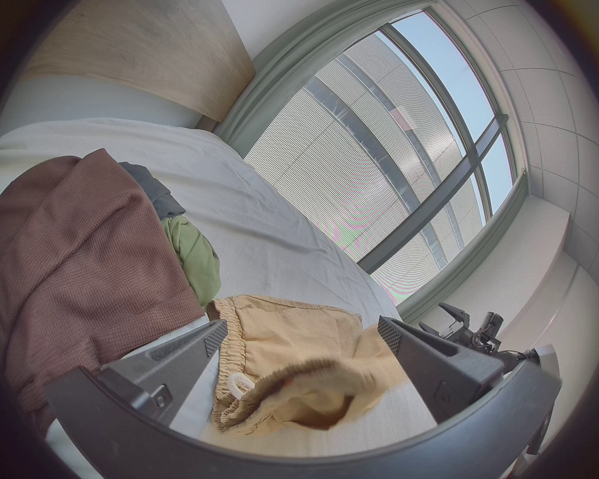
| range delta point (428, 258) minus point (215, 150) | 747 mm |
| point (302, 173) ↔ point (378, 212) distance | 710 mm |
| depth of point (176, 245) | 160 mm |
| camera range to point (348, 259) | 1116 mm |
